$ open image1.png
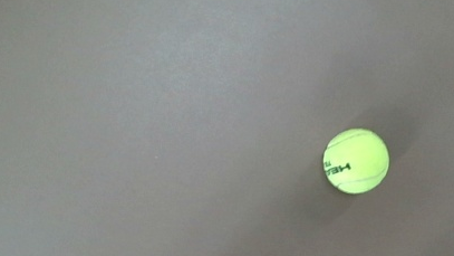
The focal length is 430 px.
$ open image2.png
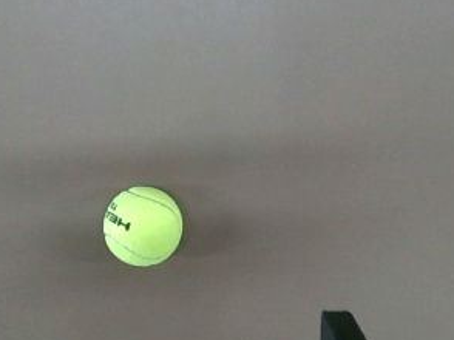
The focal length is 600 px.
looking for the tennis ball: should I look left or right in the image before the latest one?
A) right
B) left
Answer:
A)
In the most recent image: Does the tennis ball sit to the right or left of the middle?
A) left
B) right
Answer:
A)
